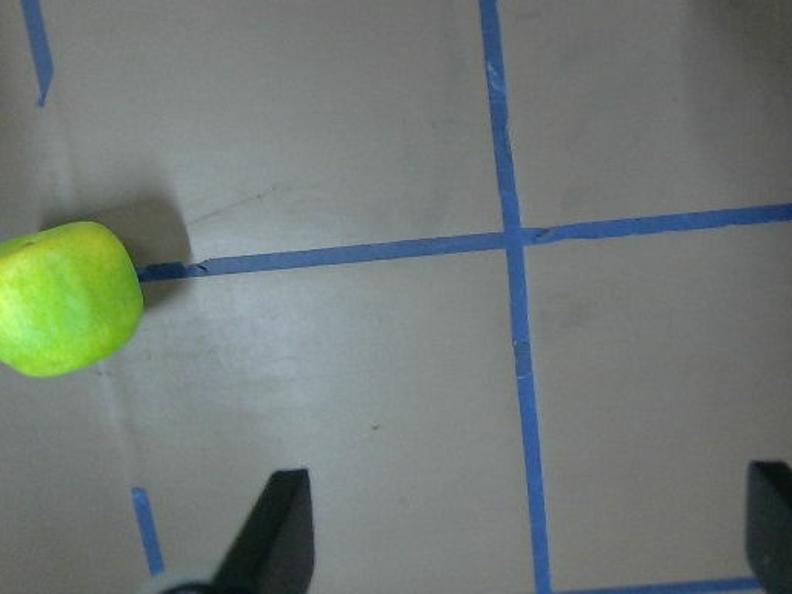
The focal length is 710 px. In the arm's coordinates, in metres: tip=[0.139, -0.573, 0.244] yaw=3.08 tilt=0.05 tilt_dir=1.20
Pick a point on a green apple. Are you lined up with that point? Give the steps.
Green apple: at (60, 302)
Where the gripper would land: (503, 261)
Error right in the image ≈ -0.223 m
Error up in the image ≈ -0.006 m
Image right, in the arm's axes = (cos(yaw), sin(yaw)) = (cos(3.08), sin(3.08)) = (-0.998, 0.062)
Image up, in the arm's axes = (-sin(yaw), cos(yaw)) = (-0.062, -0.998)
Move = error right × image right + error up × image up = -0.223 × (-0.998, 0.062) + (-0.006) × (-0.062, -0.998) = (0.223, -0.008) m
Target = tip + move = (0.139, -0.573) + (0.223, -0.008) = (0.362, -0.581) m
Distance to move = √(0.223² + (-0.008)²) = 0.223 m
Lined up (within 0.02 m)? 0.223 ≥ 0.02, so no
